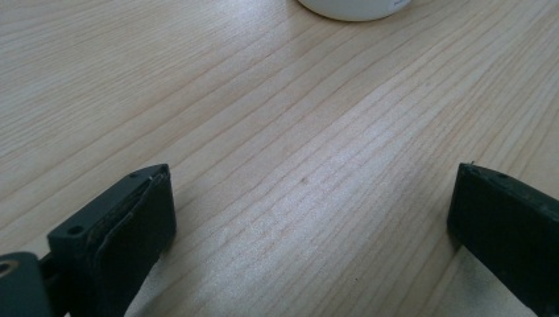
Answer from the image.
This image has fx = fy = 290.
> In this picture, how far from the camera is pixel <59, 196>? In inches, please. A rough figure will do. Digits only.
4
> How far away does pixel <443, 238> sit from the point where this was shot? In inches, please. A rough figure will do. Digits only.
4
> Find the distance between pixel <286, 123> and the camera. In inches, please. A rough figure will do. Digits only.
5
> i need the depth for pixel <323, 54>
In inches, please. A rough figure will do. Digits only.
5
> If I drew a straight line from pixel <111, 148> to pixel <437, 57>, how long would it be? In inches, please. A rough figure will do. Digits only.
6
